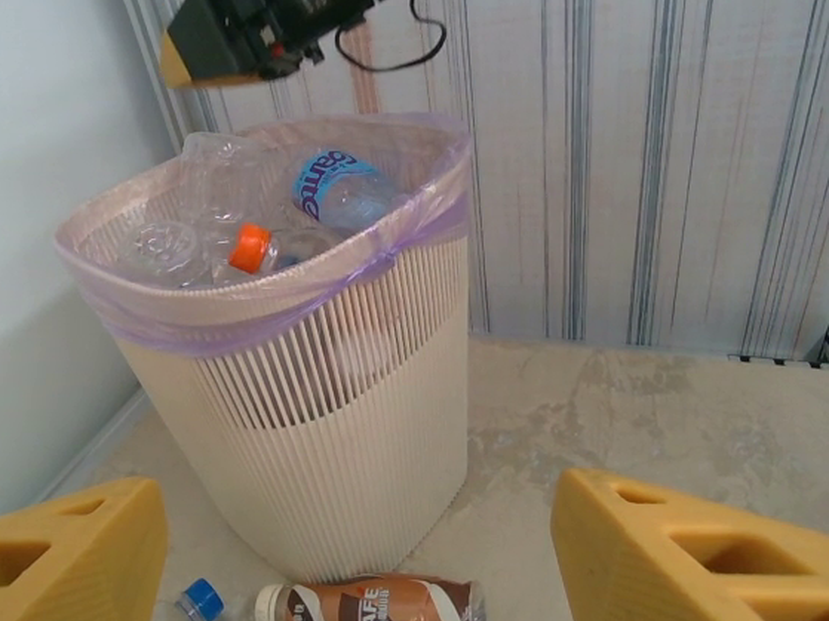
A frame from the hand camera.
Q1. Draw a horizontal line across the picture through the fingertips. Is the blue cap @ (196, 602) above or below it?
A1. Below

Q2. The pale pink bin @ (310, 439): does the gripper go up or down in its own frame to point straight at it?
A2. down

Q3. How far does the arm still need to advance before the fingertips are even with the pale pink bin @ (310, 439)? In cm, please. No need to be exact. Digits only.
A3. 21

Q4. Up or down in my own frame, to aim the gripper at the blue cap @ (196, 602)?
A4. down

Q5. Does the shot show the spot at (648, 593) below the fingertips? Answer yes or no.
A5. Yes

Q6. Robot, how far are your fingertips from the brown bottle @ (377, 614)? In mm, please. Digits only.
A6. 336

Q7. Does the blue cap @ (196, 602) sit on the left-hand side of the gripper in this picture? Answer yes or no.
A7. Yes

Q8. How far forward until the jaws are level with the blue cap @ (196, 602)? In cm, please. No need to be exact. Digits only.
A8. 21

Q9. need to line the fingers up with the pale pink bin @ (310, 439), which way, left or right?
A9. left

